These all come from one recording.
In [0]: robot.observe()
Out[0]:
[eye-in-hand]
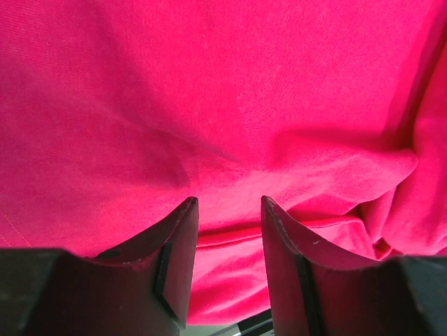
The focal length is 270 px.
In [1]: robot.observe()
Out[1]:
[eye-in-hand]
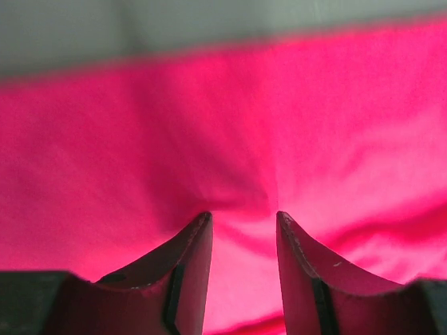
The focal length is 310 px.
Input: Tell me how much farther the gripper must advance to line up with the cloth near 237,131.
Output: 1.2 centimeters
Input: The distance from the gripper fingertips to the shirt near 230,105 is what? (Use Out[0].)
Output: 5.4 centimeters
